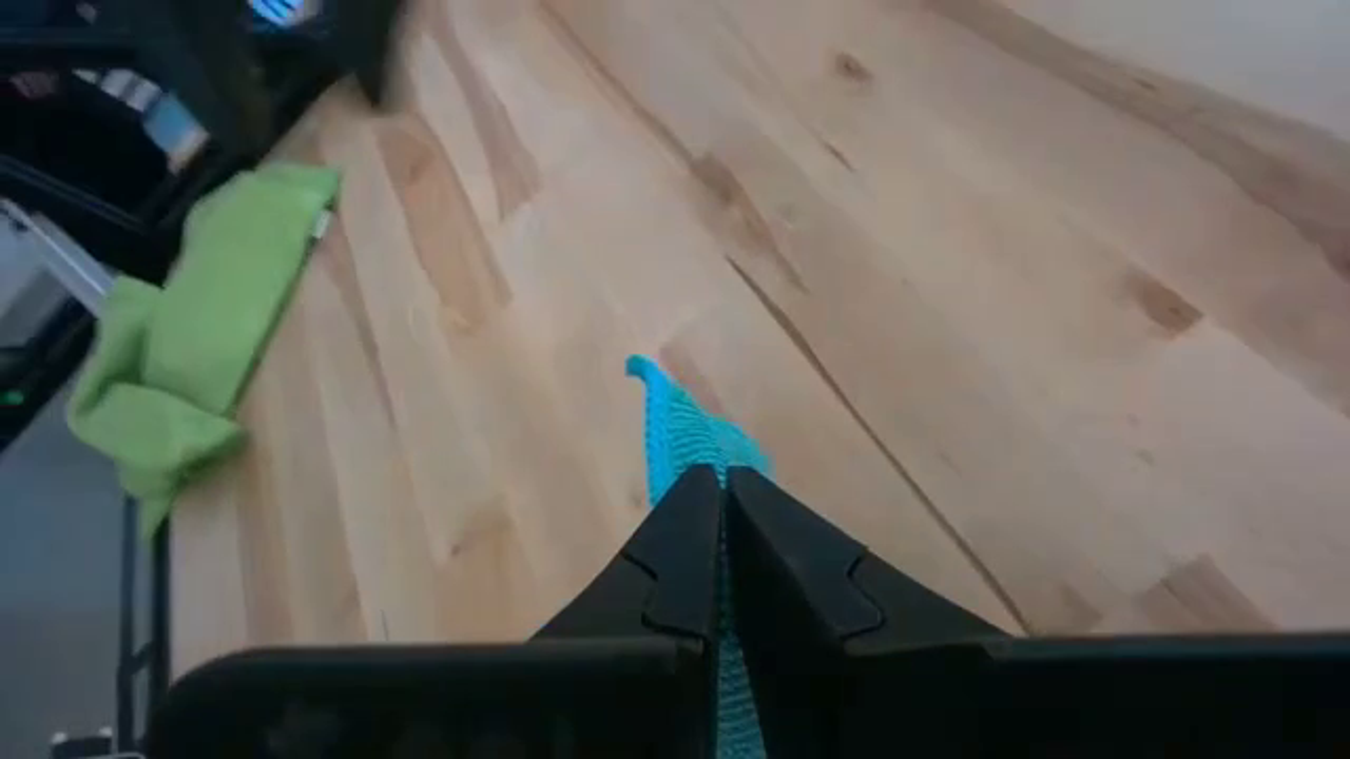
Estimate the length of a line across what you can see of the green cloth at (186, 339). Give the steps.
True size ~ 22.8 cm
Opposite edges: (129, 492), (248, 174)
Size in pixels = sqrt((248 - 129)**2 + (492 - 174)**2) = 340 px
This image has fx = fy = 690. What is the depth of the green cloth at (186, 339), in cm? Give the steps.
Distance = focal length * true size / size in pixels = 690 * 22.8 / 340 = 46.3 cm
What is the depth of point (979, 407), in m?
0.200
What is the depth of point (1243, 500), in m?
0.161
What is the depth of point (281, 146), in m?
0.542
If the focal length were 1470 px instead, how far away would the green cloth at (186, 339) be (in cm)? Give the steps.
Distance = focal length * true size / size in pixels = 1470 * 22.8 / 340 = 98.6 cm
